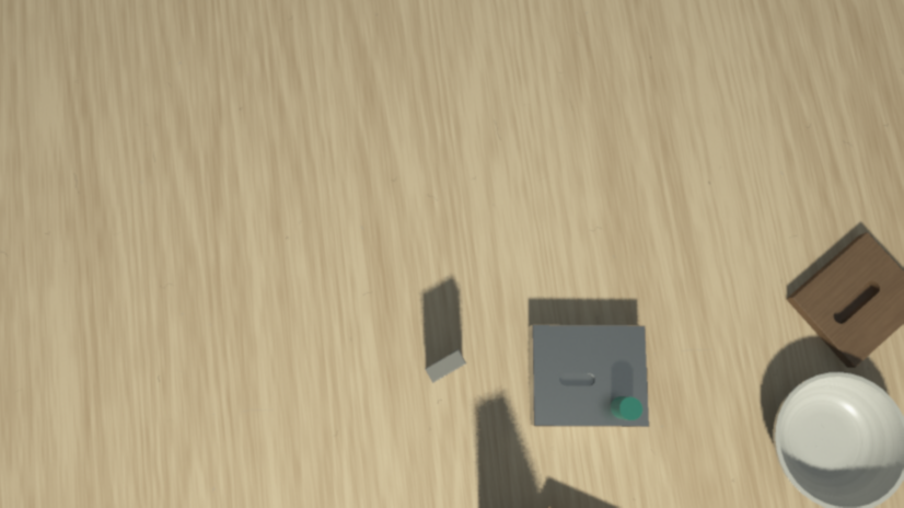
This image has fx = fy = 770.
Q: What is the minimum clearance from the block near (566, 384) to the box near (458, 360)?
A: 50 mm.
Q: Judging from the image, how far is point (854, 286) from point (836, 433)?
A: 112 mm.
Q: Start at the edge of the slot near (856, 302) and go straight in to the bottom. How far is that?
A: 9 mm.
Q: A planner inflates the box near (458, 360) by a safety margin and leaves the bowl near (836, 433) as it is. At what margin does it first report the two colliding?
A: 227 mm.
